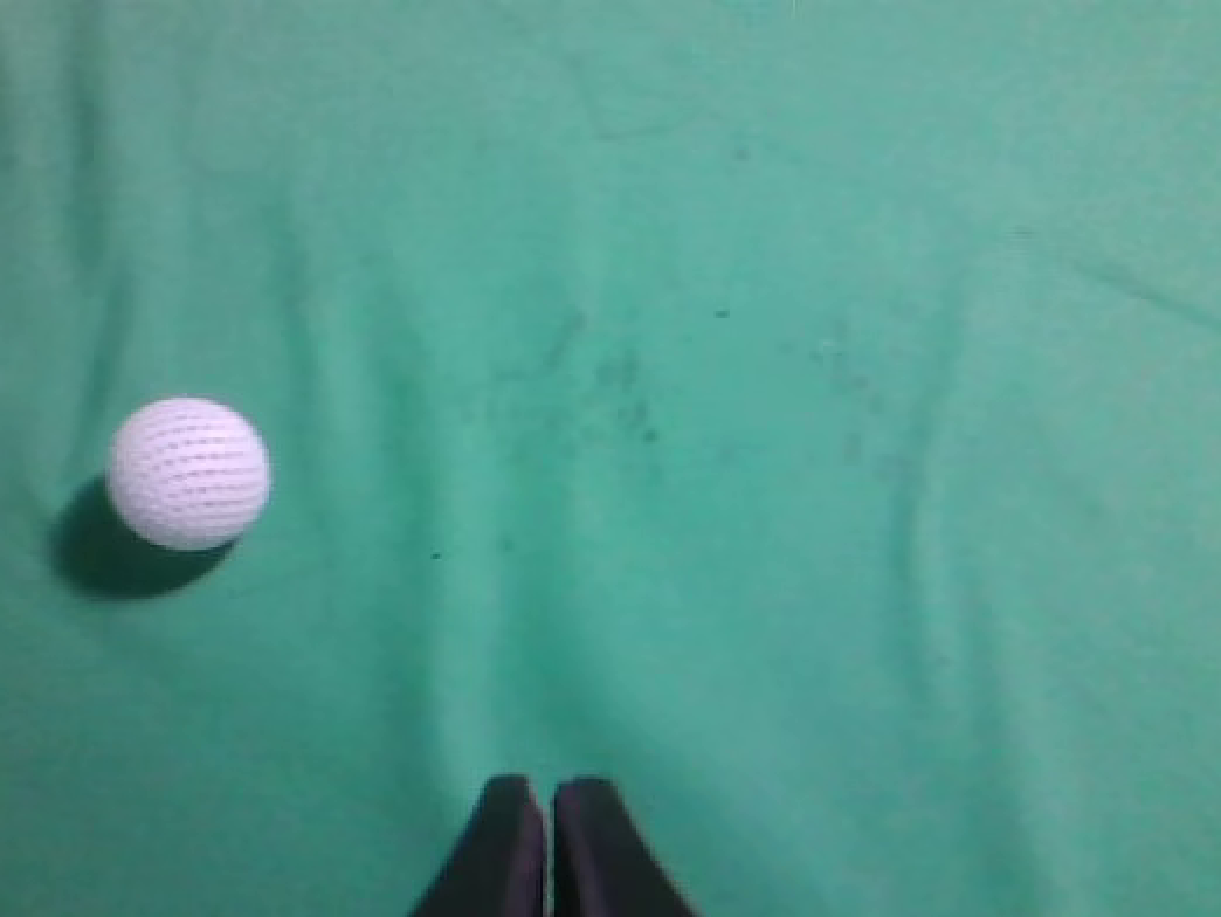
need width of the ball
(in centimetres) Return JSON.
Answer:
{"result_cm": 4.0}
Need depth of the ball from the camera. (in centimetres) Return JSON.
Answer:
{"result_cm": 28.7}
